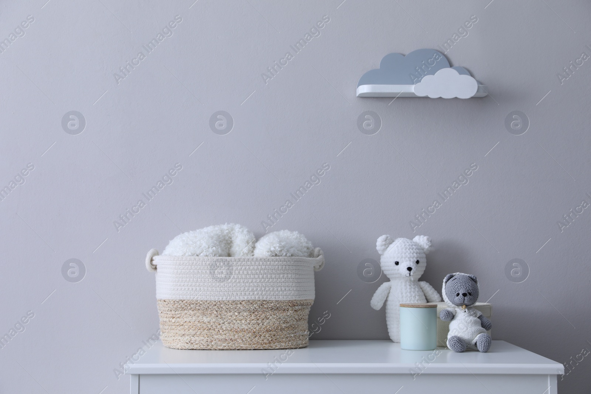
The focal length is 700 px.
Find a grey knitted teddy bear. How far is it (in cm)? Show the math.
Position in the image: (464, 314)
Endpoints: (455, 273), (472, 348)
Span in the image = √((472 − 455)² + (348 − 273)²) = 77 px
Actual span ≈ 16.4 cm
Distance = focal length × actual span / span in the image = 700 × 16.4 / 77 = 149.1 cm
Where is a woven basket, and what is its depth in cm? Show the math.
Position in the image: (235, 301)
Endpoints: (158, 301), (313, 301)
Span in the image = 313 − 158 = 155 px
Actual span ≈ 32.5 cm
Distance = focal length × actual span / span in the image = 700 × 32.5 / 155 = 146.8 cm
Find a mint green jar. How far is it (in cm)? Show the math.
Position in the image: (418, 326)
Endpoints: (418, 304), (418, 349)
Span in the image = 349 − 304 = 45 px
Actual span ≈ 9.6 cm
Distance = focal length × actual span / span in the image = 700 × 9.6 / 45 = 149.3 cm
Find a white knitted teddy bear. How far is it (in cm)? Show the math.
Position in the image: (402, 277)
Endpoints: (395, 341), (406, 239)
Span in the image = √((406 − 395)² + (341 − 239)²) = 103 px
Actual span ≈ 23.6 cm
Distance = focal length × actual span / span in the image = 700 × 23.6 / 103 = 160.4 cm
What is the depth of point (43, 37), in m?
1.68
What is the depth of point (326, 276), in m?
1.66
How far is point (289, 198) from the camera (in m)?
1.66
